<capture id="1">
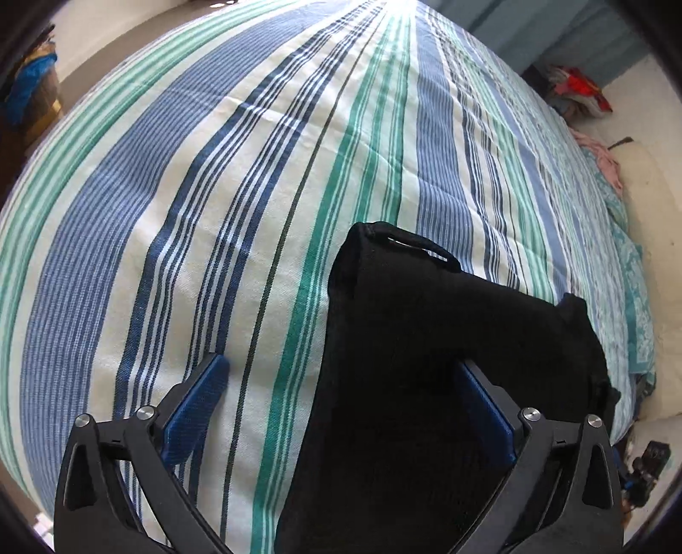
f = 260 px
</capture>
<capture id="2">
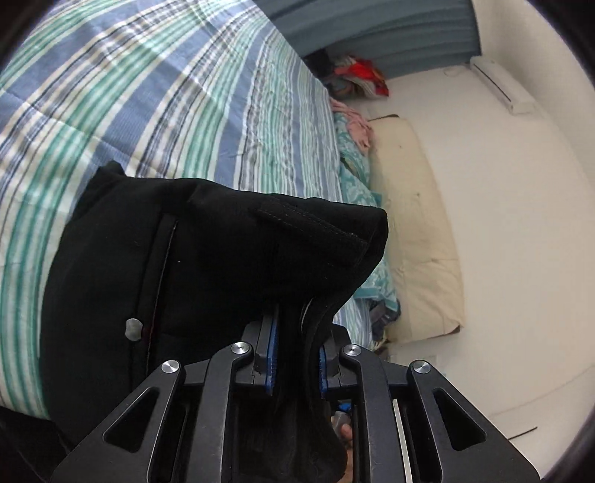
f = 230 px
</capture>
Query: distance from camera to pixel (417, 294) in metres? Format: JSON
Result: {"estimate_m": 1.095}
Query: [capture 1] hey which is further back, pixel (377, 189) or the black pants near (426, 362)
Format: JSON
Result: {"estimate": "pixel (377, 189)"}
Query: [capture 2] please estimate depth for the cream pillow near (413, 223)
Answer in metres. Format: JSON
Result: {"estimate_m": 1.203}
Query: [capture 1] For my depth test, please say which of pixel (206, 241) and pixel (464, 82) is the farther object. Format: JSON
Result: {"estimate": "pixel (464, 82)"}
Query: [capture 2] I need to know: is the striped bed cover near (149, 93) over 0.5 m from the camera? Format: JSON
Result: {"estimate": false}
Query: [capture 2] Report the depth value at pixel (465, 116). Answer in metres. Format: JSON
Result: {"estimate_m": 1.312}
